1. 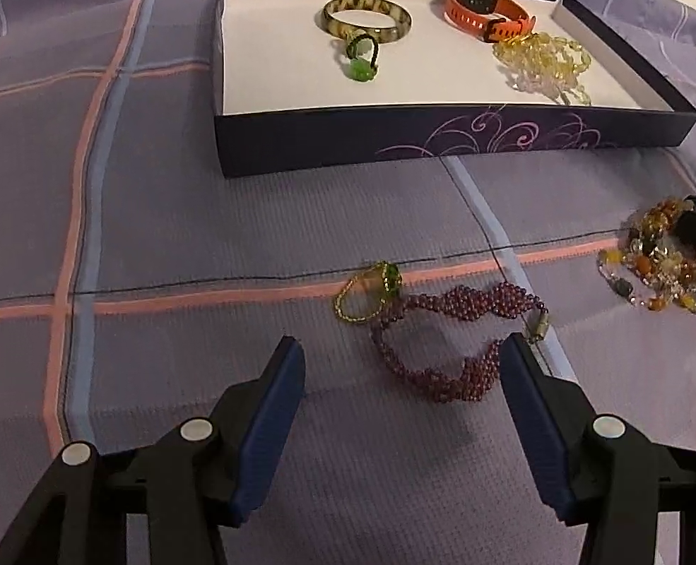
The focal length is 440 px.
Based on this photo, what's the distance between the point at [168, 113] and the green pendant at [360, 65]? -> 105mm
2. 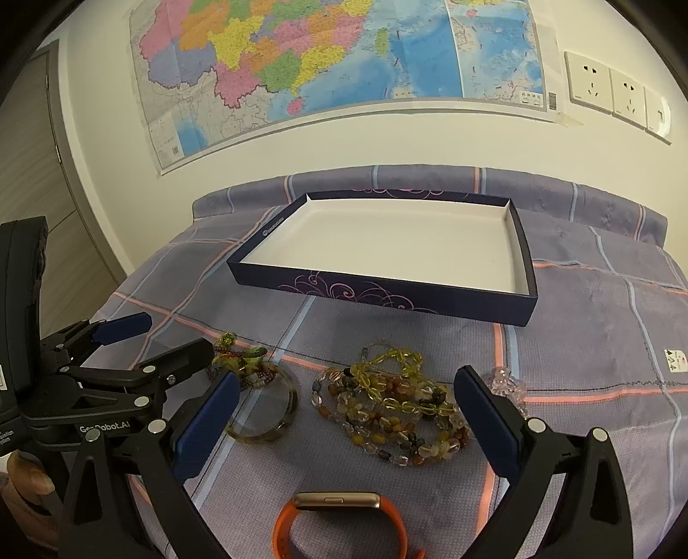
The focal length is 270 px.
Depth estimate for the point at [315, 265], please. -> 282mm
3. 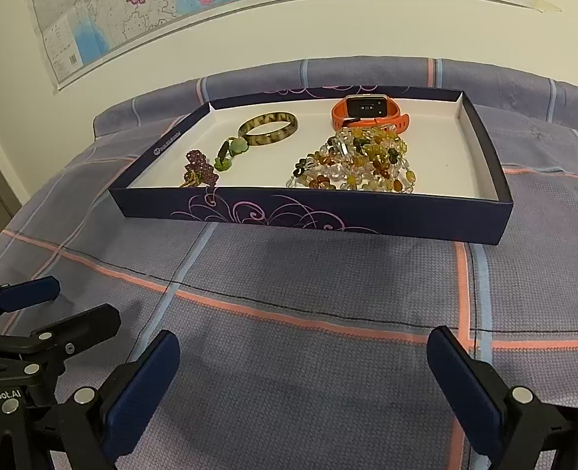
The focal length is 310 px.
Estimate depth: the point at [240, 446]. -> 103mm
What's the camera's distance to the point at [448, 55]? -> 296mm
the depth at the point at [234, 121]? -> 344mm
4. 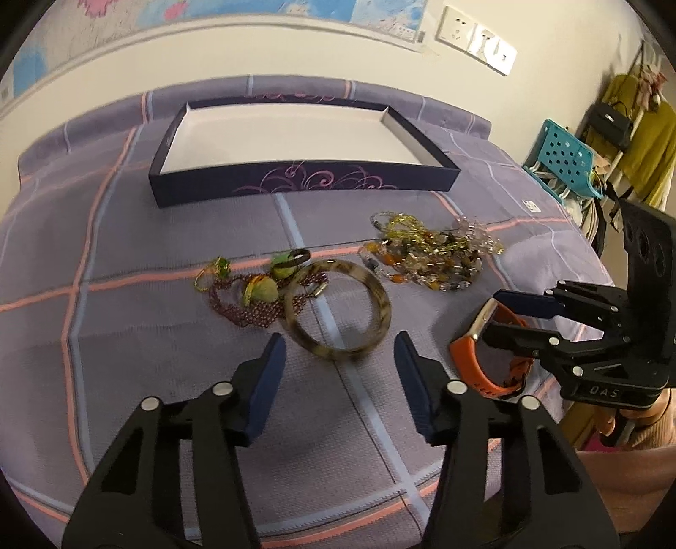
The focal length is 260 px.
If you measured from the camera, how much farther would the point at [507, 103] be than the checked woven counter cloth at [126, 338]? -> 381mm
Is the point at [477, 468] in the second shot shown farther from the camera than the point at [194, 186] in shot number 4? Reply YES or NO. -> NO
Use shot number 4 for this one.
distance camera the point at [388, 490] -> 92mm
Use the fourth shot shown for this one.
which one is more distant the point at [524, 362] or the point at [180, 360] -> the point at [524, 362]
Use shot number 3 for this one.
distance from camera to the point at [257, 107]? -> 333mm
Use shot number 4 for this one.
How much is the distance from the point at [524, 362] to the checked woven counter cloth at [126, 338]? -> 251mm
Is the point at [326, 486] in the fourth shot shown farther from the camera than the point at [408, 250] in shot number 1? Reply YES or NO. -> NO
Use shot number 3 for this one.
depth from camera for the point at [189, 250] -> 198mm
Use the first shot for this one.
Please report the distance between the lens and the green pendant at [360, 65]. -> 213mm
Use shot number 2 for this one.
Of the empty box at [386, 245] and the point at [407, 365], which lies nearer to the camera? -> the point at [407, 365]
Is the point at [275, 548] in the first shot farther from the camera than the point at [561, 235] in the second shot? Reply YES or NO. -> NO
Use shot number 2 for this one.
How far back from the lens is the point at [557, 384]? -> 127mm
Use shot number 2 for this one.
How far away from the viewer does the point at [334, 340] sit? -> 201mm
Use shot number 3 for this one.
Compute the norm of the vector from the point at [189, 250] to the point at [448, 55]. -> 371mm
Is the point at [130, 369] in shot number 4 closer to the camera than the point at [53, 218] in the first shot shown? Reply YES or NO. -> YES
